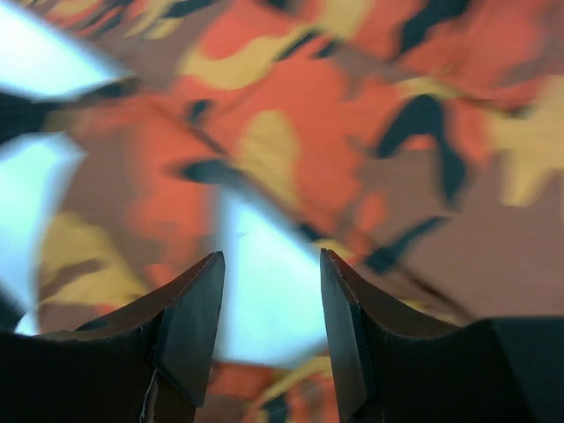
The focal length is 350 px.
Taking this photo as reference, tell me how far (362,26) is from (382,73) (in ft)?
0.13

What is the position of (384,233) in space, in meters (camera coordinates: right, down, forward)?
(0.066, 0.013, 0.226)

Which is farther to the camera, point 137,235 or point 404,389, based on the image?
point 137,235

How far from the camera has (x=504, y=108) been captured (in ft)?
0.72

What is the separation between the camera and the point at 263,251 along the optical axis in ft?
0.89

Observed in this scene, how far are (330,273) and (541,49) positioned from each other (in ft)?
0.71

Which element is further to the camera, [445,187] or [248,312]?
[248,312]

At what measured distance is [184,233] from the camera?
0.29 metres

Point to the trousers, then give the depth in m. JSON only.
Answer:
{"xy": [352, 106], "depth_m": 0.251}

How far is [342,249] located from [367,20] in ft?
0.55

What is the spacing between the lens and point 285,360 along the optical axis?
253 millimetres

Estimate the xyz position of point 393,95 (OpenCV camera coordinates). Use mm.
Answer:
(77, -83, 244)

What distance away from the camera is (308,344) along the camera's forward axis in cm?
24.9

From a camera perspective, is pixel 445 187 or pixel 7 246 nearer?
pixel 445 187

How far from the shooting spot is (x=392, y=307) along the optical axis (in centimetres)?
8.6

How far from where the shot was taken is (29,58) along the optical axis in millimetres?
396

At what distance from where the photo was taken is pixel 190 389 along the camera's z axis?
9.8cm

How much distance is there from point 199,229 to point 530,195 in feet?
0.77
